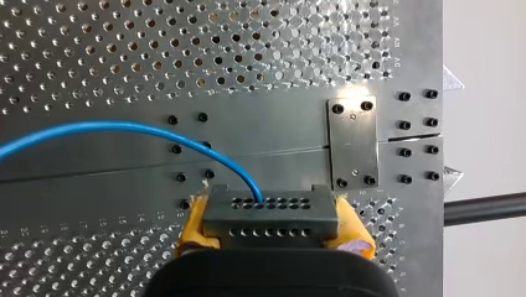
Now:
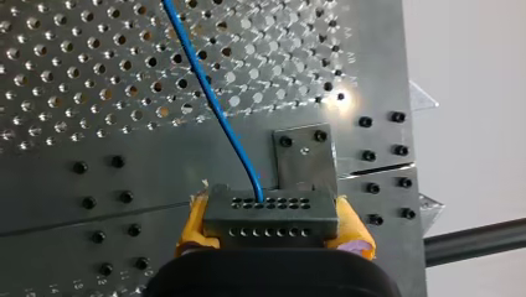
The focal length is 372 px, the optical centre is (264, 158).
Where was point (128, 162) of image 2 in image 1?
[210, 118]
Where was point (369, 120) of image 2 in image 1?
[407, 95]
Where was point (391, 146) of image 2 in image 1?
[424, 118]
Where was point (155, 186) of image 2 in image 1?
[230, 139]
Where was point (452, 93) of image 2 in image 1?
[477, 78]
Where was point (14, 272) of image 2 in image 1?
[112, 202]
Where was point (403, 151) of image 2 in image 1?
[433, 123]
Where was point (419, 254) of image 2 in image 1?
[440, 212]
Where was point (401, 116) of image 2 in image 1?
[434, 94]
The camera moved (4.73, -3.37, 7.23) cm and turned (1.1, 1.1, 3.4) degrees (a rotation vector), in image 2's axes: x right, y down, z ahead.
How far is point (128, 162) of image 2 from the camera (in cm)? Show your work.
Same point in image 1: (210, 118)
Lens distortion: small
With the camera's turn undone = (210, 118) rotated by (-1.1, -1.1, -3.4) degrees = (201, 129)
Disparity in x = 201 - 128 = 73 px
Pixels from centre = 201 - 264 = -63 px
Depth = (focal length * move right - pixels from centre * move ahead) / disparity = (372 * 4.73 - (-63) * 7.23) / 73 = (1759.56 - (-455.49)) / 73 = 2215.05 / 73 = 30.3 cm
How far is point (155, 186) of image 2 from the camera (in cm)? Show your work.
Same point in image 1: (230, 139)
Lens distortion: small
With the camera's turn undone = (230, 139) rotated by (-1.1, -1.1, -3.4) degrees = (222, 148)
Disparity in x = 222 - 155 = 67 px
Pixels from centre = 222 - 264 = -42 px
Depth = (focal length * move right - pixels from centre * move ahead) / disparity = (372 * 4.73 - (-42) * 7.23) / 67 = (1759.56 - (-303.66)) / 67 = 2063.22 / 67 = 30.8 cm
